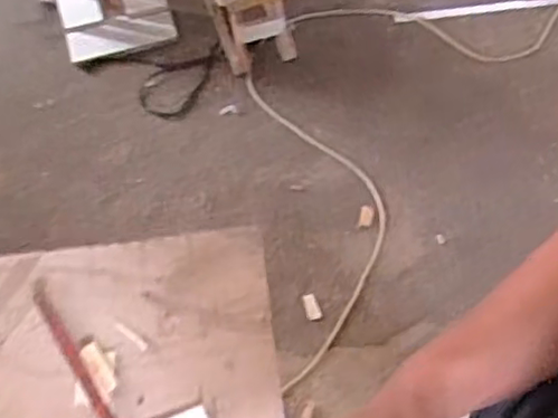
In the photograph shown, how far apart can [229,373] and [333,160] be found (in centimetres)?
105.3

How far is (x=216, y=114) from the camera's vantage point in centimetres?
173.7

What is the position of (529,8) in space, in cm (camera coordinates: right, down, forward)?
(62.1, -49.0, 184.7)

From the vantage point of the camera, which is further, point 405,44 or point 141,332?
point 405,44

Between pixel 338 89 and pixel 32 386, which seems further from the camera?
pixel 338 89

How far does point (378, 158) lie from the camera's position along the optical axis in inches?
65.64

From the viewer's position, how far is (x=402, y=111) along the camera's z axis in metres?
1.740

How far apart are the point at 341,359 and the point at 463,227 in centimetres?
42.5

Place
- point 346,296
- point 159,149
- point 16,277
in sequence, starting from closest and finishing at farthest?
point 16,277 → point 346,296 → point 159,149

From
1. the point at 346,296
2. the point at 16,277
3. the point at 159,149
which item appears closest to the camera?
the point at 16,277

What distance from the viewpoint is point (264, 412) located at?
645 mm

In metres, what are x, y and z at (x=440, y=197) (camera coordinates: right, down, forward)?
(0.366, -0.023, 1.638)

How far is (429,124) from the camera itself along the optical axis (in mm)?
1732

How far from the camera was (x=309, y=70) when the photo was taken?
70.66 inches

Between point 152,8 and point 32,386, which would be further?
point 152,8

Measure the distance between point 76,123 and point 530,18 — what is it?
1.147m

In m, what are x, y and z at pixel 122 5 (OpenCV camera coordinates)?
(-0.381, -0.489, 1.804)

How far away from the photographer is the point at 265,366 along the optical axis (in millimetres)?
673

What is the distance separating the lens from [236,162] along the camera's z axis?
5.485 feet

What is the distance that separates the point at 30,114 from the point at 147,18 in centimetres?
36.9

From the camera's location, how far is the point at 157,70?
5.960 feet

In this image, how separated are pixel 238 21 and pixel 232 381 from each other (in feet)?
3.720

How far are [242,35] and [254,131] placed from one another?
0.215 m
